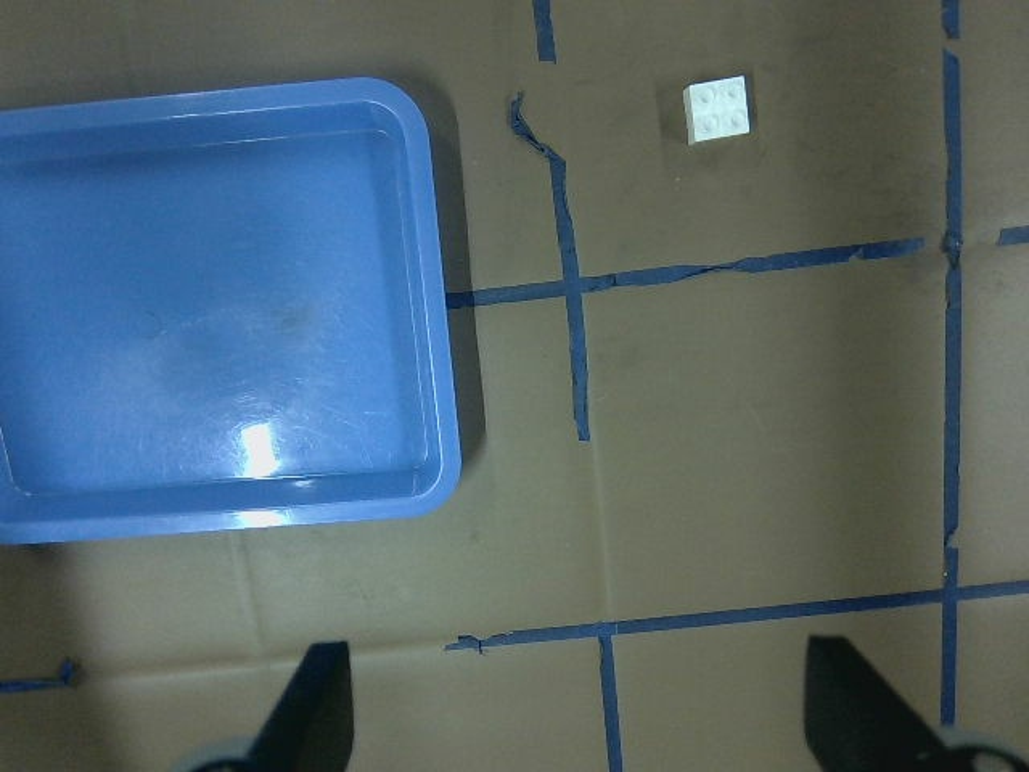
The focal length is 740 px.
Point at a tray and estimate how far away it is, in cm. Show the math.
Location: (227, 344)
Edges: (202, 94), (232, 527)
Size in pixels = sqrt((232 - 202)^2 + (527 - 94)^2) = 434 px
Real size ≈ 26.3 cm
Distance from the camera = focal length * real size / size in pixels = 740 * 26.3 / 434 = 44.8 cm
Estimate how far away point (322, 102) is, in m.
0.425
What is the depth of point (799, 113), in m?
0.450
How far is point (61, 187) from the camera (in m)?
0.464
